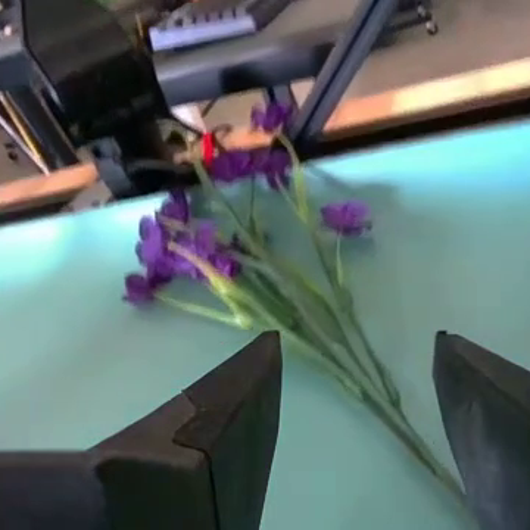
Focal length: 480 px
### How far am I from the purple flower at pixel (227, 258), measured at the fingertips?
approx. 19.0 cm

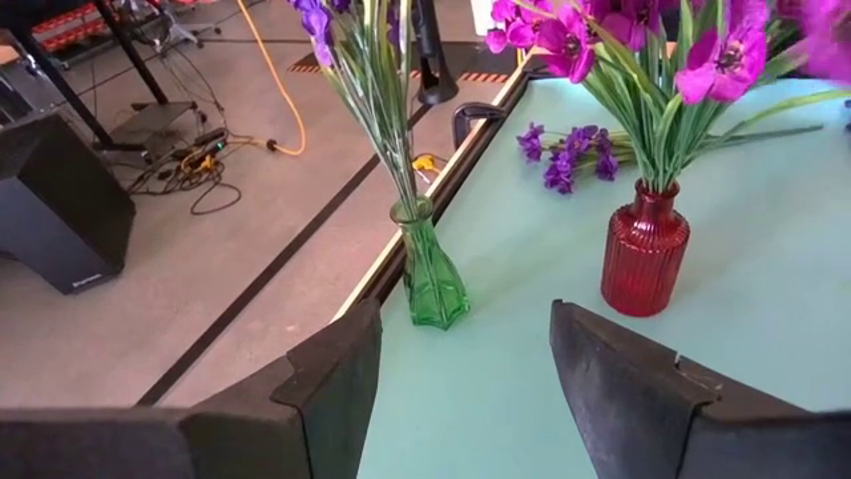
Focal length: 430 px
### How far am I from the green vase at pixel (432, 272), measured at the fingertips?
approx. 27.2 cm

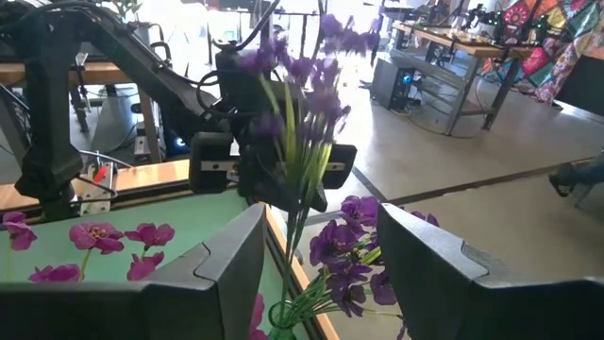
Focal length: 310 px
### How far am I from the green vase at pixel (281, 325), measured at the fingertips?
approx. 29.9 cm

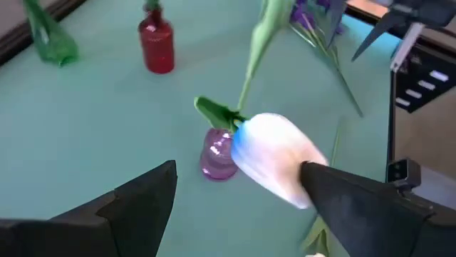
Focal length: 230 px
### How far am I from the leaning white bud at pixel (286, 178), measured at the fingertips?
approx. 2.1 cm

